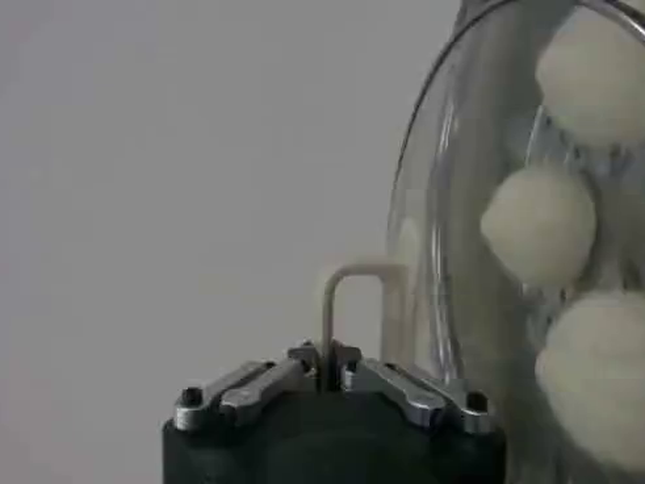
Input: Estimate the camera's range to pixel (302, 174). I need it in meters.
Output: Roughly 0.525 m.
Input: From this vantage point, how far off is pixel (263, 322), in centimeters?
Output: 55.3 cm.
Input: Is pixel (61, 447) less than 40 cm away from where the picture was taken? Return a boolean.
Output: false
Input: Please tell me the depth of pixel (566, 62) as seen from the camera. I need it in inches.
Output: It's about 8.2 in away.
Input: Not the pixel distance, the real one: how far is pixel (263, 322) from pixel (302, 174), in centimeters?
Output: Best guess: 19.5 cm.
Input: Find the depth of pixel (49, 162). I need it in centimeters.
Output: I'd estimate 51.6 cm.
